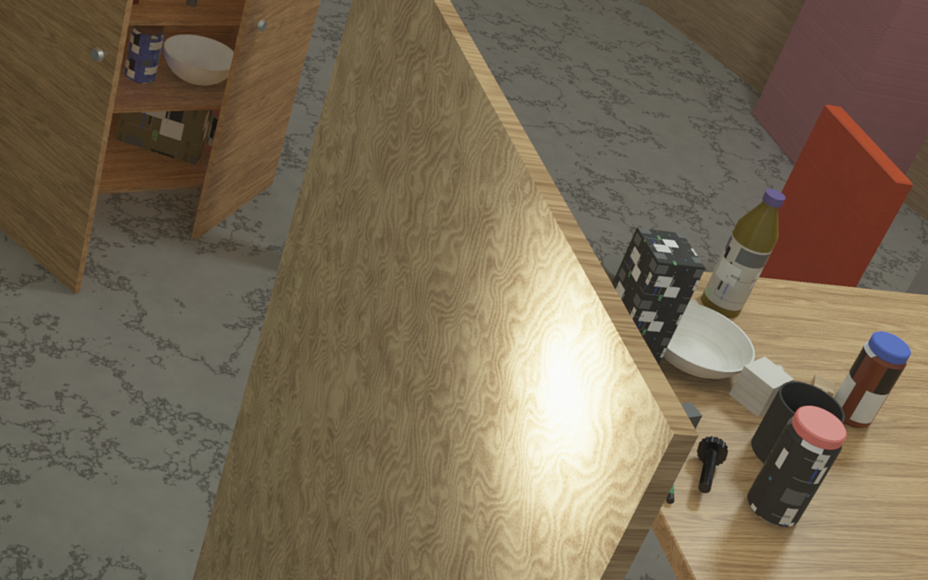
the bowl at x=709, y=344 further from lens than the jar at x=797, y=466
Yes

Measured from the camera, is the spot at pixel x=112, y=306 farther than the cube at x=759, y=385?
Yes

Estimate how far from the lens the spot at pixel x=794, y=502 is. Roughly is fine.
1.6m

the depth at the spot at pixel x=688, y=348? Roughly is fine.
1.9m

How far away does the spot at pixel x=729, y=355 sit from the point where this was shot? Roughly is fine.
1.9m

